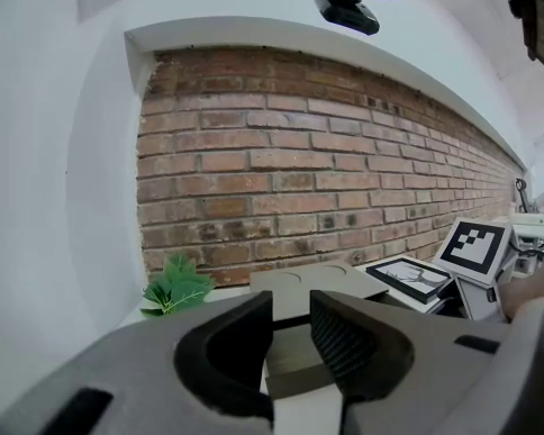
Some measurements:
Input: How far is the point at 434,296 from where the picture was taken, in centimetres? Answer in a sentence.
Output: Measured from the camera, the point at 434,296 is 23.7 centimetres away.
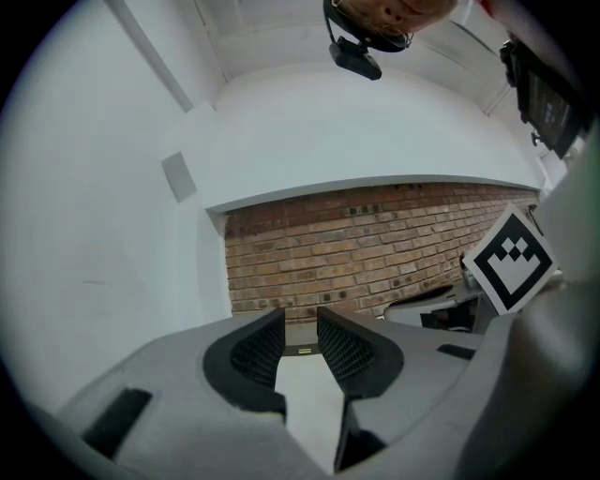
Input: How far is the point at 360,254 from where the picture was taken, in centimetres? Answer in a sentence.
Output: Measured from the camera, the point at 360,254 is 67.6 centimetres away.
